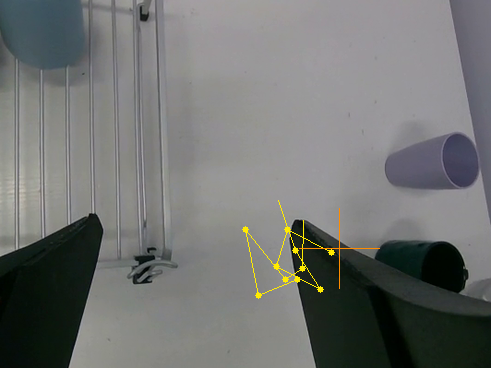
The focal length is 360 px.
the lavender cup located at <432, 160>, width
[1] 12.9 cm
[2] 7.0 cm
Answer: 2
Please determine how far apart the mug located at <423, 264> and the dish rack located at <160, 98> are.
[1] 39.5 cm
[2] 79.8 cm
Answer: 1
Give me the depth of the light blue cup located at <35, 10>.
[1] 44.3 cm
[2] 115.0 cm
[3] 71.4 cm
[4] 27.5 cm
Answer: 4
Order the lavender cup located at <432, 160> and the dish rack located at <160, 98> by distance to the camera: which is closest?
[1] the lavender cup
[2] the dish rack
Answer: 2
